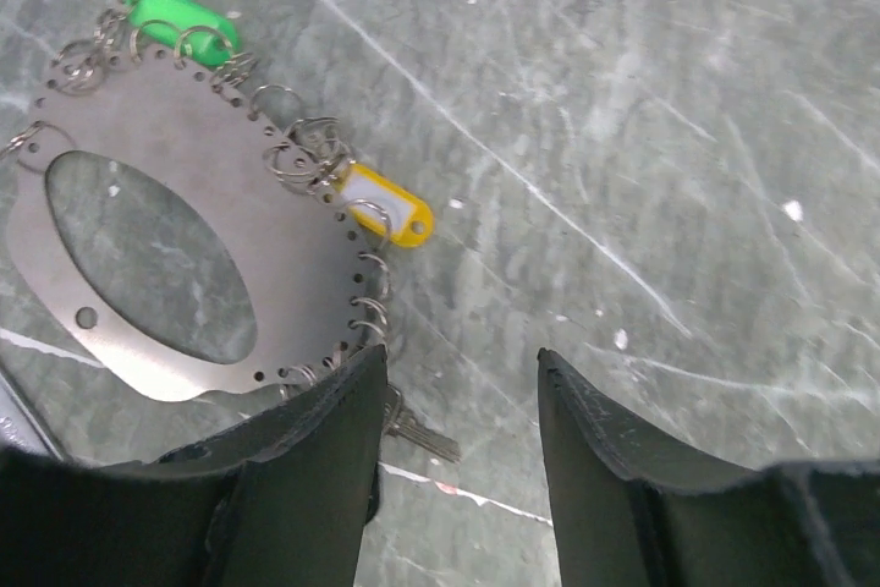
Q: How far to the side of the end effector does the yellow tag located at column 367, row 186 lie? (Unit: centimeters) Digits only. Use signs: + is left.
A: 4.5
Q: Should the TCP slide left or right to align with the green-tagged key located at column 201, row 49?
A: left
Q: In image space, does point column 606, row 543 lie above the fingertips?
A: no
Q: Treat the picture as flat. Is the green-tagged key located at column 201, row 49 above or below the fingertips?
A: above
